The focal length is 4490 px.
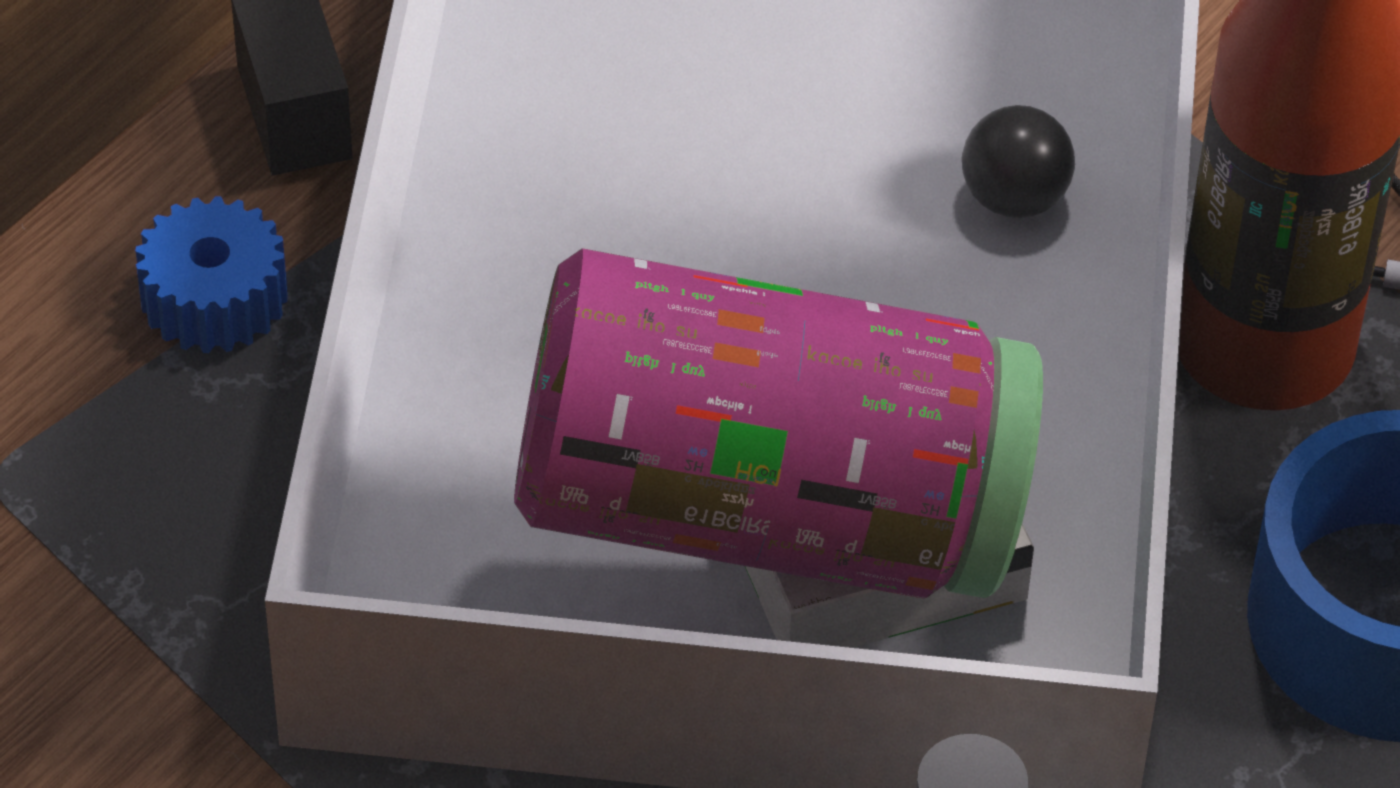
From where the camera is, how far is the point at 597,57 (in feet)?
5.061

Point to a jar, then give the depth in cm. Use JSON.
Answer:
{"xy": [778, 428], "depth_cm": 130.0}

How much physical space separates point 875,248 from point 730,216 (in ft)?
0.164

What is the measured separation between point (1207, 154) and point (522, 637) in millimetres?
269

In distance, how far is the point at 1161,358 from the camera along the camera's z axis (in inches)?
54.22

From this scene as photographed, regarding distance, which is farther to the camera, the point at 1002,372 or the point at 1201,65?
the point at 1201,65

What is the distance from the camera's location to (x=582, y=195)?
1503mm

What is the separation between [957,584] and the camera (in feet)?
4.371

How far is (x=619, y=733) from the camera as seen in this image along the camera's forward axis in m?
1.341

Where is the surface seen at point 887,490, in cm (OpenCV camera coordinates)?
(5.4, 2.8, 130.5)

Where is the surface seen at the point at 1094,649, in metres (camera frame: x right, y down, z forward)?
(0.122, 0.079, 1.391)

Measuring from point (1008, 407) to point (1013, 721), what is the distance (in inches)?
3.61

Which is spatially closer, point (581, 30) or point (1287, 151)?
point (1287, 151)

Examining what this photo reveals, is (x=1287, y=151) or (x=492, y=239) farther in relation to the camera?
(x=492, y=239)

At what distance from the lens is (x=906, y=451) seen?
1303 mm

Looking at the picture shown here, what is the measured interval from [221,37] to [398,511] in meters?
0.605

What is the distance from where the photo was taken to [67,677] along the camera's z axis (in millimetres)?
1382

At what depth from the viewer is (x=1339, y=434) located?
138.8 cm
